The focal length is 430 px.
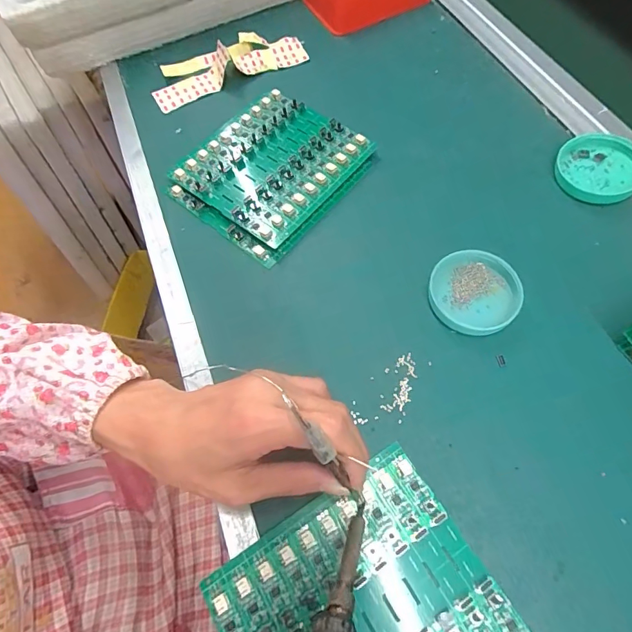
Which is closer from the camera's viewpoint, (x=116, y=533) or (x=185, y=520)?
(x=116, y=533)

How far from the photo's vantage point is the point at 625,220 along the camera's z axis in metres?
0.335

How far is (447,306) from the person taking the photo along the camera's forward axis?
318mm

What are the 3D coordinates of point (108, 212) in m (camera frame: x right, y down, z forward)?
(-0.484, -0.246, 1.015)

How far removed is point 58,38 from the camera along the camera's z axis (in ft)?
1.432

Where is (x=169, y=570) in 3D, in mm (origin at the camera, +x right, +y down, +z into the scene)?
(-120, 208, 374)

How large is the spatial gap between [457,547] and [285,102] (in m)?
0.386

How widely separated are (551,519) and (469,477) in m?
0.050

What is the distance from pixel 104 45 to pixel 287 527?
1.668 feet

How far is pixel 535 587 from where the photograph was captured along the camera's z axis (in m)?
0.244

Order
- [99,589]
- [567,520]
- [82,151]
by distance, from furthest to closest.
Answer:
1. [82,151]
2. [99,589]
3. [567,520]

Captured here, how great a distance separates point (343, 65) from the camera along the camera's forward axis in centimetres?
44.1

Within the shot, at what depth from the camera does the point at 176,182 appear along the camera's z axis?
15.08 inches

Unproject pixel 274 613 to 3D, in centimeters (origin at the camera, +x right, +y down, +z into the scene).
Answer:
(-2.2, 16.2, 24.9)

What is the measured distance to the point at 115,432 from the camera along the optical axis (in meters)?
0.257

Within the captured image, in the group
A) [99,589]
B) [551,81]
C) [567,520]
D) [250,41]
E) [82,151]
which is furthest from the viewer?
[82,151]

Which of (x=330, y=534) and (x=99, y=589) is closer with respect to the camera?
(x=330, y=534)

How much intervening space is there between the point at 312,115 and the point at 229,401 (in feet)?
0.950

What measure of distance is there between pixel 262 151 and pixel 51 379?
0.817 ft

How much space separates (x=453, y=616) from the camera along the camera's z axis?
242 millimetres

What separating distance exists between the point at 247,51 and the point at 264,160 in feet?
0.555

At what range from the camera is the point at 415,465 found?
276 millimetres

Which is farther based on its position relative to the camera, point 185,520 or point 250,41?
point 250,41
